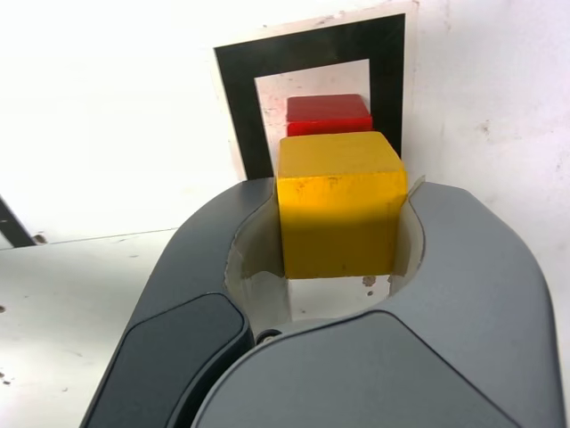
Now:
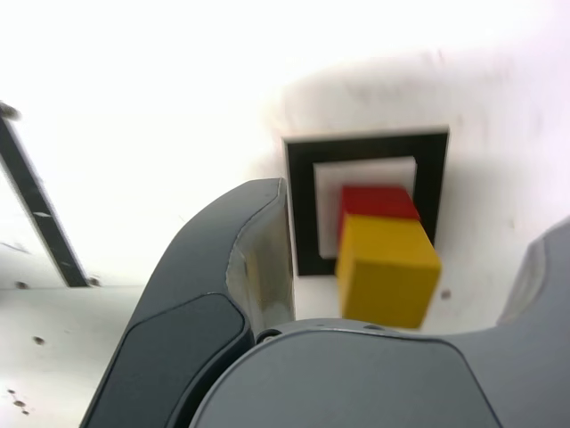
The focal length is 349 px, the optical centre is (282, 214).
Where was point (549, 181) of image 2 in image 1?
[526, 72]
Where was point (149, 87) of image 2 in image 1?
out of view
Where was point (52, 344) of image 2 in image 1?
[15, 311]
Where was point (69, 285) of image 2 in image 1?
[14, 246]
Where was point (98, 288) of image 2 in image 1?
[45, 245]
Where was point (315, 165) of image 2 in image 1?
[256, 79]
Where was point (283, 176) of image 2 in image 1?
[220, 93]
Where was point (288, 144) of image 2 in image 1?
[218, 52]
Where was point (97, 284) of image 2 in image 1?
[43, 241]
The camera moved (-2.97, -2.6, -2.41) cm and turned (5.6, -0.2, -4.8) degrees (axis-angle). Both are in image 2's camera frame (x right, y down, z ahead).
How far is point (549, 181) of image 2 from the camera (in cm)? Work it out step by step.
In image 1: (526, 72)
Lens distortion: small
Corrected for the turn = (526, 72) rotated by (-5.6, 0.2, 4.8) degrees = (530, 130)
Parallax in y = 130 - 181 = -51 px
Pixels from centre = 130 - 214 = -84 px
Depth = (focal length * move down - pixels from centre * move ahead) / parallax = (349 * (-2.6) - (-84) * (-2.41)) / (-51) = (-907.4 - 202.44) / (-51) = -1109.84 / (-51) = 21.8 cm
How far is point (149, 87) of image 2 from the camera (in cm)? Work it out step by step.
In image 1: out of view, so can't triangulate
Depth by eye: about 20.0 cm
